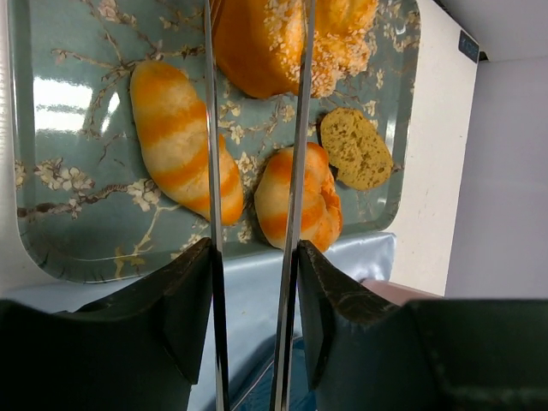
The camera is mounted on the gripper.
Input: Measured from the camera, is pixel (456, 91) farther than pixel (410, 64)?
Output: Yep.
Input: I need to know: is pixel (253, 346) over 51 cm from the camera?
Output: Nope.
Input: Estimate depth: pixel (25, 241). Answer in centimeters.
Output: About 19.3 cm.
